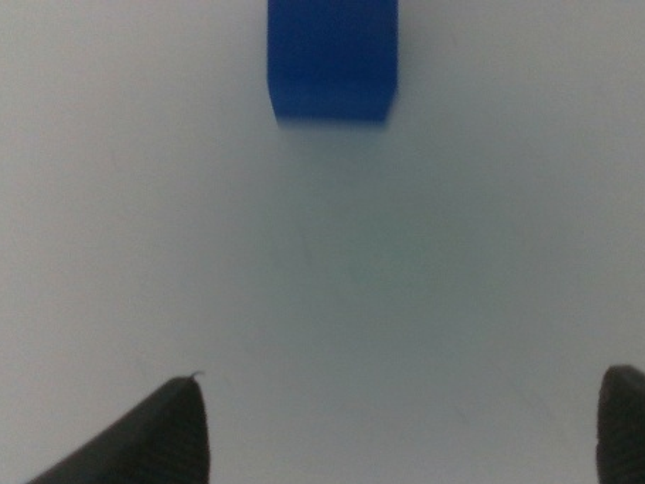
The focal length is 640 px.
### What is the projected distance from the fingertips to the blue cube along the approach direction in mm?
170 mm

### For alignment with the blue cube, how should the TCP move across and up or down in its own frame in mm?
23 mm to the left / 57 mm up

